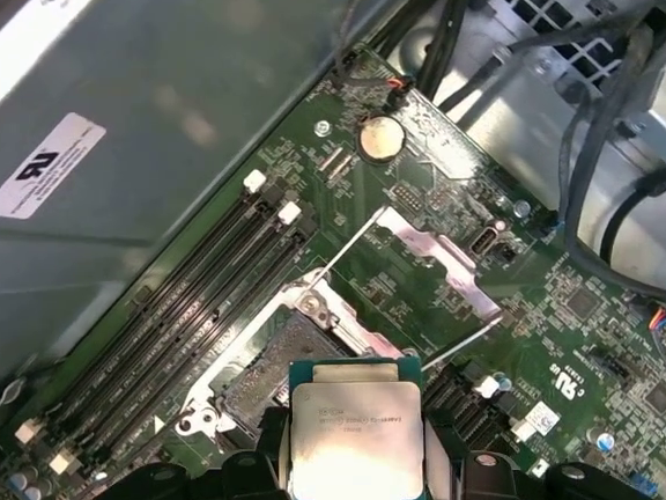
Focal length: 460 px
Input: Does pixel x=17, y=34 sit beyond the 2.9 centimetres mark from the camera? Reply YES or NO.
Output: YES
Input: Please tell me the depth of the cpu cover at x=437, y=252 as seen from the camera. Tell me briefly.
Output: The cpu cover at x=437, y=252 is at a depth of 21.3 centimetres.
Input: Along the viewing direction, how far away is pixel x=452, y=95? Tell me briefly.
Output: Pixel x=452, y=95 sits 22.8 centimetres from the camera.
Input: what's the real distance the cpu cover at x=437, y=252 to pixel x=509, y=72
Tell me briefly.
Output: Taking depth into account, the cpu cover at x=437, y=252 and pixel x=509, y=72 are 10.1 centimetres apart.
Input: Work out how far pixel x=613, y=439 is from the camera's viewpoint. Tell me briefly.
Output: In this image, the depth of pixel x=613, y=439 is roughly 21.3 centimetres.
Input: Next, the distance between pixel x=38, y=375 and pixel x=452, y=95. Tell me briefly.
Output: Measured point to point, pixel x=38, y=375 and pixel x=452, y=95 are 23.8 centimetres apart.
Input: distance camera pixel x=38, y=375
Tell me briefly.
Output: Pixel x=38, y=375 is at a depth of 20.8 centimetres.
